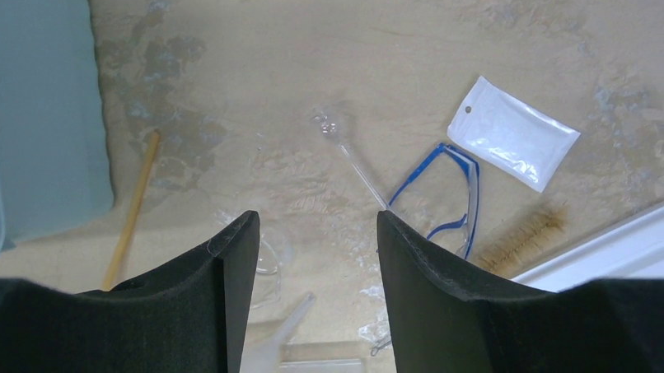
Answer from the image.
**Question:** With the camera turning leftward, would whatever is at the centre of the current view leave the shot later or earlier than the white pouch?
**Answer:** later

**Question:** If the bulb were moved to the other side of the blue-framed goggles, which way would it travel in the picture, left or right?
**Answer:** right

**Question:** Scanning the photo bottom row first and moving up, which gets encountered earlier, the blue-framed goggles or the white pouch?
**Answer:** the blue-framed goggles

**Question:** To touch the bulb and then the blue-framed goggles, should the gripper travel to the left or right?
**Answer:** right

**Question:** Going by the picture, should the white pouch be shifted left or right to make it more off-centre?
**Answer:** right

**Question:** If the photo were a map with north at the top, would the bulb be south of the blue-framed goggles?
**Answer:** no

